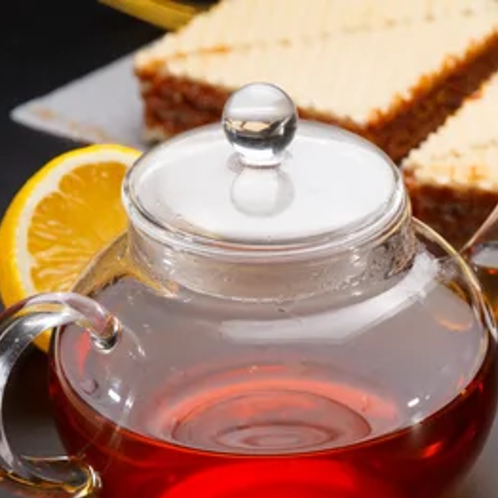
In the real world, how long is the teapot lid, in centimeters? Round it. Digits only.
7
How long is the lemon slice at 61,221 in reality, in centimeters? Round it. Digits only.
6
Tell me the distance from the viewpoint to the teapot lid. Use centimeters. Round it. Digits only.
60
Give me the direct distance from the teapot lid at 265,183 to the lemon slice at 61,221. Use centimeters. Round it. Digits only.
13
